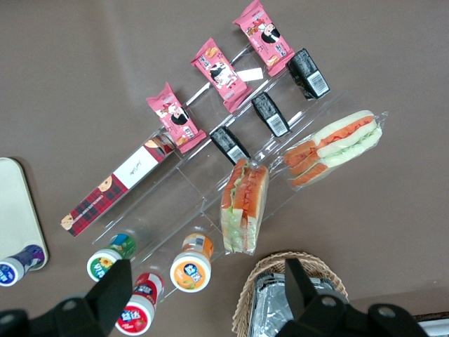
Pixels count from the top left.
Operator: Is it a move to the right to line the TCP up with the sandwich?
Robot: Yes
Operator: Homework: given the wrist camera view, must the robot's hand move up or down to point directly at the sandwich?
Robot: Up
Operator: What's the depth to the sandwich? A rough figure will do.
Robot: 32 centimetres
